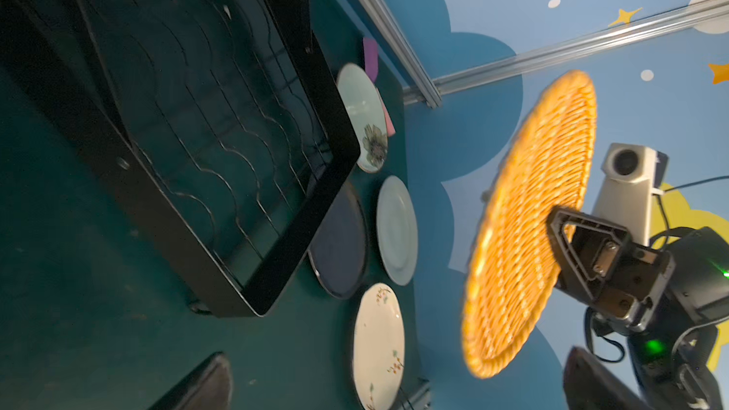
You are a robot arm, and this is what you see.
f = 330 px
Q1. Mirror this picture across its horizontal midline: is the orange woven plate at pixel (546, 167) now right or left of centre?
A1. Right

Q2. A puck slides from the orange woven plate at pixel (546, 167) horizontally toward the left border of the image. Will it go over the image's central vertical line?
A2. Yes

